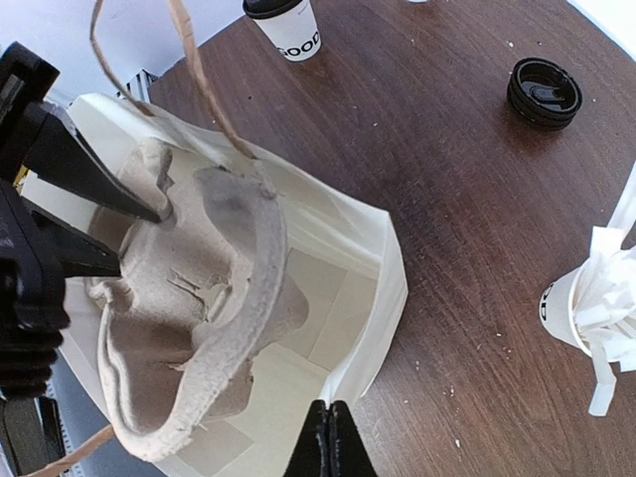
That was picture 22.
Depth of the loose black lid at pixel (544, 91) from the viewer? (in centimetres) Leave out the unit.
31
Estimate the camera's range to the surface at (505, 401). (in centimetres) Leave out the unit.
29
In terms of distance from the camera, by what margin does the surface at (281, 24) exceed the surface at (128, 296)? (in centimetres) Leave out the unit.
22
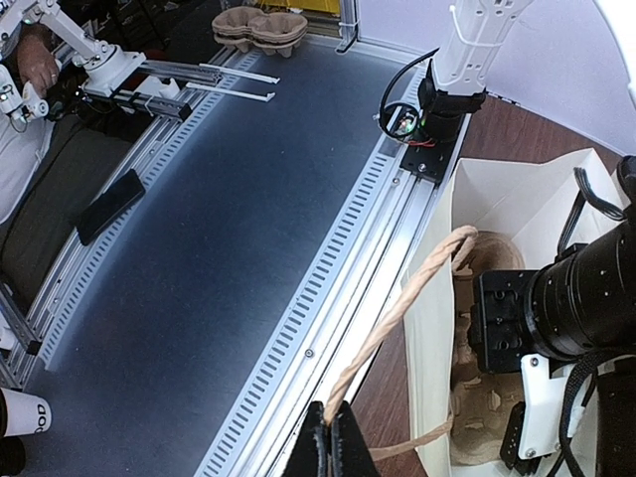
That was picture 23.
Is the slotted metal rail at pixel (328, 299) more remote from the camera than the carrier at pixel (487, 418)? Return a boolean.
True
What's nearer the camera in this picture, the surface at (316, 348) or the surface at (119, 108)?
surface at (316, 348)
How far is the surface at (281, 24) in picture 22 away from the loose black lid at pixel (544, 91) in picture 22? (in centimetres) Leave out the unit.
33
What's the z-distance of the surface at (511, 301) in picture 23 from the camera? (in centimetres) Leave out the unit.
19
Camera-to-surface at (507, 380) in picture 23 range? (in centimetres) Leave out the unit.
27
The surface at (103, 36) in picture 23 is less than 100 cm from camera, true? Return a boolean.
False
